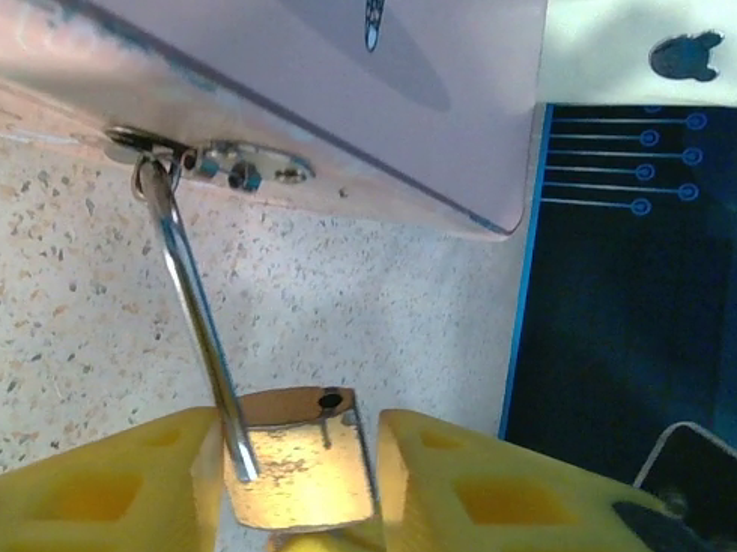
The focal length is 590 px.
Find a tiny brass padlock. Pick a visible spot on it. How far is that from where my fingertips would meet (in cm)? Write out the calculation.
Where the fingertips would meet: pixel (299, 439), depth ≈ 9.3 cm
Tiny brass padlock: pixel (313, 485), depth ≈ 11.1 cm
Forward = object depth - fingertip depth = 11.1 - 9.3 = 1.8 cm
Right of the fingertips ≈ 0.3 cm
Down from the fingertips ≈ 1.5 cm
Straight-line distance = √(forward² + right² + down²) = √(1.8² + 0.3² + 1.5²) = 2.4 cm
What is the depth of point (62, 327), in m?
0.148
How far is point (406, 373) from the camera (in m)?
0.344
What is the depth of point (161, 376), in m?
0.179
